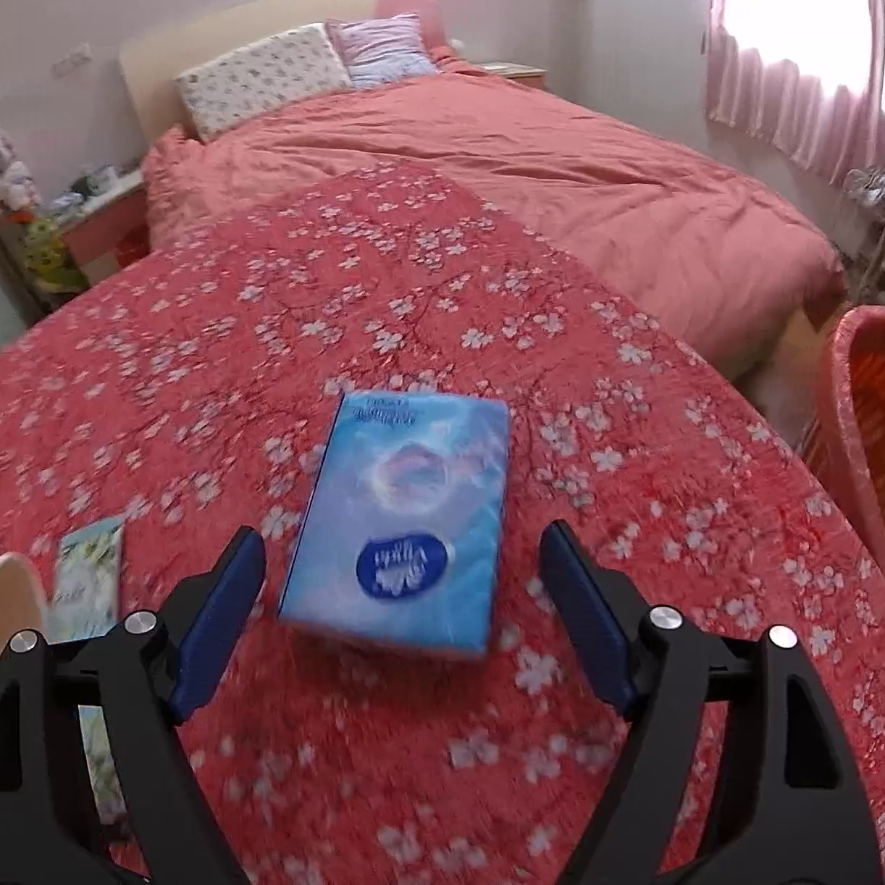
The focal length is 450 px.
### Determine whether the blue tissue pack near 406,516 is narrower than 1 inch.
nope

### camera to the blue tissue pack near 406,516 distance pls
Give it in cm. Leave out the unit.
10.8

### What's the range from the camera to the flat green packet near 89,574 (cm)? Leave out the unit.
11.8

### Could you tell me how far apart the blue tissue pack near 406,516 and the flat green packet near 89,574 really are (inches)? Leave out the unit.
4.5

